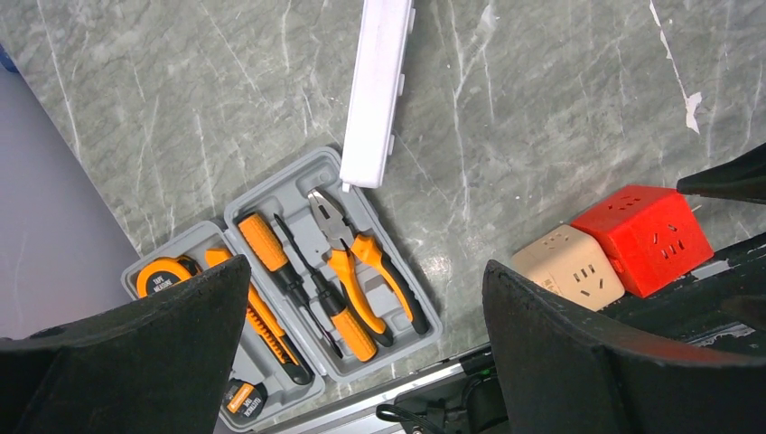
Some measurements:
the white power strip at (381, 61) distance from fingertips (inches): 6.2
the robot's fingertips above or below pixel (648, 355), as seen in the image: above
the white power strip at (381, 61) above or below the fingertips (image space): above
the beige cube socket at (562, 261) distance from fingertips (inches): 7.9
